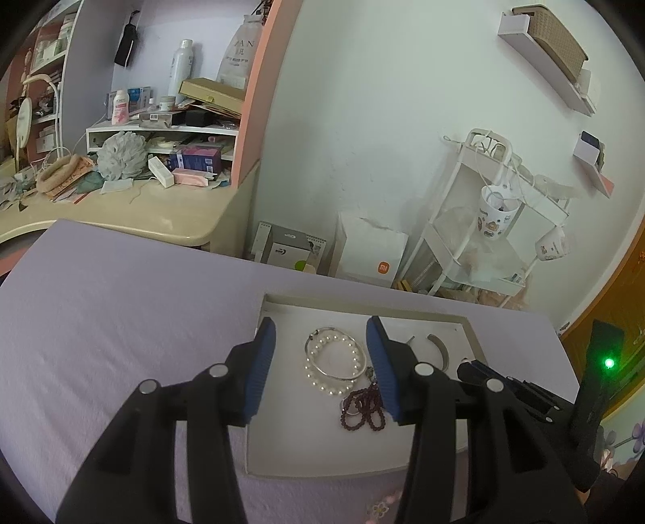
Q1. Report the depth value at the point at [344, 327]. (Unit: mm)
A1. 278mm

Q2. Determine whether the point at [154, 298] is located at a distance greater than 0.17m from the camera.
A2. yes

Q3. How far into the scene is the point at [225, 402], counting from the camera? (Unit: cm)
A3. 6.5cm

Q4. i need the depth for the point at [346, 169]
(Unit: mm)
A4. 717mm

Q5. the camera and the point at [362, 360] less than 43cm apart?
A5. yes

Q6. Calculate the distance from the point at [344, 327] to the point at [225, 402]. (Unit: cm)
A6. 22.3cm

